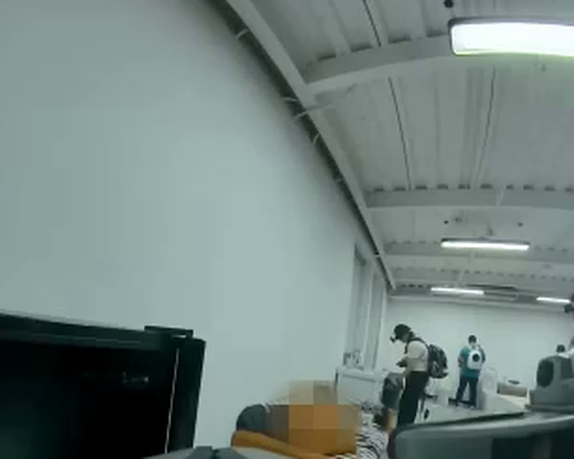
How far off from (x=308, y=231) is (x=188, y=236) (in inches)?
46.22

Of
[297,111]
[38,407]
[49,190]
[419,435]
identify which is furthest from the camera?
[297,111]

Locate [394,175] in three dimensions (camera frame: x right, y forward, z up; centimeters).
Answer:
(111.4, 307.3, 58.5)

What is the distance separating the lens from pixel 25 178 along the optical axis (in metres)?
0.52

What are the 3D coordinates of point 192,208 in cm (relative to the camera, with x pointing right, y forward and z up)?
(-35.1, 105.3, 8.9)

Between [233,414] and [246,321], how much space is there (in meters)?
0.47

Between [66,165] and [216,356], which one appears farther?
[216,356]

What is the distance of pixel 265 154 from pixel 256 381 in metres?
1.24

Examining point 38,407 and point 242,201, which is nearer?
point 38,407

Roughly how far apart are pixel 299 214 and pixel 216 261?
92.8 centimetres

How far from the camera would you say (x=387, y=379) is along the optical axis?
2771 millimetres

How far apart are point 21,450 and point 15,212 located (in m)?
0.57

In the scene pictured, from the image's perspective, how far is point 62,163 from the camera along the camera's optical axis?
61.8cm

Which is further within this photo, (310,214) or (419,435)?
(310,214)

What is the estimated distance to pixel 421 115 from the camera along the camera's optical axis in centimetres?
231.2

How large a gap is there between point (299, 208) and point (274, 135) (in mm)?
495

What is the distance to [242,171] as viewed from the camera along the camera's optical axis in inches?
55.50

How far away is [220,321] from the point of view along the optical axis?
1.12 m

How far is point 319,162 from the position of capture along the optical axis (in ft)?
8.17

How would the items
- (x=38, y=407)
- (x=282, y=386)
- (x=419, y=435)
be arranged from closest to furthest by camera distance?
(x=419, y=435)
(x=38, y=407)
(x=282, y=386)

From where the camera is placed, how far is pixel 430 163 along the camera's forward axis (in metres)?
2.84

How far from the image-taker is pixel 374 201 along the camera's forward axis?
3382 mm

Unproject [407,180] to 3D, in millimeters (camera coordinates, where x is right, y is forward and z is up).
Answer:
(1280, 3129, 547)
